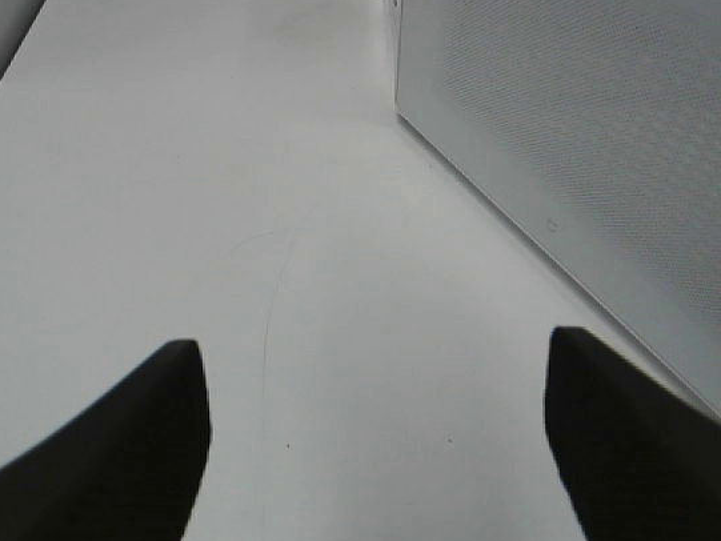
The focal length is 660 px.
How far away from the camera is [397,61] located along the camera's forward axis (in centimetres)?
50.1

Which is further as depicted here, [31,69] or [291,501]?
[31,69]

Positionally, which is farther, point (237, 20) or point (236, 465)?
point (237, 20)

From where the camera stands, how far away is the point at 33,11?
0.655m

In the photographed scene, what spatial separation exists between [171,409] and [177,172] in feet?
1.411

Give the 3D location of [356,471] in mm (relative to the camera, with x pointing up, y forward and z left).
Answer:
(-109, 369, 2)

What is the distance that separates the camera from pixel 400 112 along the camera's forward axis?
20.91 inches

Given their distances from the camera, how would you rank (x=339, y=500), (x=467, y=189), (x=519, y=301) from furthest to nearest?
(x=467, y=189) → (x=519, y=301) → (x=339, y=500)

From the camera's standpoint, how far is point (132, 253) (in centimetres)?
46.0

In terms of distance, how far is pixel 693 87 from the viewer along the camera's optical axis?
0.292 m

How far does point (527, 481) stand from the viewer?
365 millimetres

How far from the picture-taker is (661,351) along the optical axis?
395 millimetres

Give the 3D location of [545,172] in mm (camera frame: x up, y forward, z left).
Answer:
(61, 407, -116)

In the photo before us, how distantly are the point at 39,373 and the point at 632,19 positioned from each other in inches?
15.02

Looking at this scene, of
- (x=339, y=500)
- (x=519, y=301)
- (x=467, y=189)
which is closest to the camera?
(x=339, y=500)

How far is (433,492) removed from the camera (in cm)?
36.2

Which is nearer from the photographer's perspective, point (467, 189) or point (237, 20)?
point (467, 189)

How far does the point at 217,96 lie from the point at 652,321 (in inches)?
15.21

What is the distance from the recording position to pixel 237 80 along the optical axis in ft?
1.885

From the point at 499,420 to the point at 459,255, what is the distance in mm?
121

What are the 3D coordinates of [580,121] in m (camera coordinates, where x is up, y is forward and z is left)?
(0.083, 0.362, -0.123)

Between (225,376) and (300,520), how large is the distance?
0.097 m

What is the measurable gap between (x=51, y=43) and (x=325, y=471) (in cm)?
48.0
